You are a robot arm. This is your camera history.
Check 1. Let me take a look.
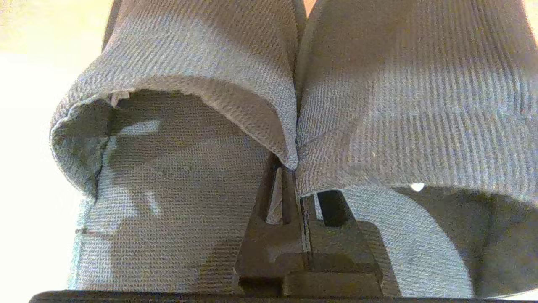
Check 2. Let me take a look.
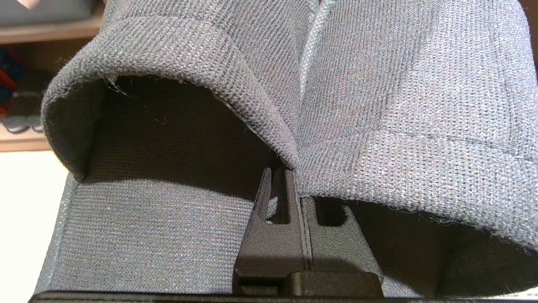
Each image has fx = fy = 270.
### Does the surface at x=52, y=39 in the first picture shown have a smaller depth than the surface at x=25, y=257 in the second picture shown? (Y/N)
Y

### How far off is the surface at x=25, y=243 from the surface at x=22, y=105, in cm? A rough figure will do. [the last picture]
approximately 45 cm

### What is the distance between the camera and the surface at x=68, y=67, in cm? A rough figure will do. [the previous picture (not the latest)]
approximately 21 cm

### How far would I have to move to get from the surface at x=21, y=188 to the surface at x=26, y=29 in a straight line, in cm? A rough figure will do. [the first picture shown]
approximately 12 cm

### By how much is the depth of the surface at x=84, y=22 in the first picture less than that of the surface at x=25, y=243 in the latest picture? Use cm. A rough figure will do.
57 cm

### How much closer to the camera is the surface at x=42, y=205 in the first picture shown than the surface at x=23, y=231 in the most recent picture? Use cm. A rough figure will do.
62 cm

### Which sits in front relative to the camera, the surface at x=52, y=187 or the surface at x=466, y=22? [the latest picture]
the surface at x=466, y=22

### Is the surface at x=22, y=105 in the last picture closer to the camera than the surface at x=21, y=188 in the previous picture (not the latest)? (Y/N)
N

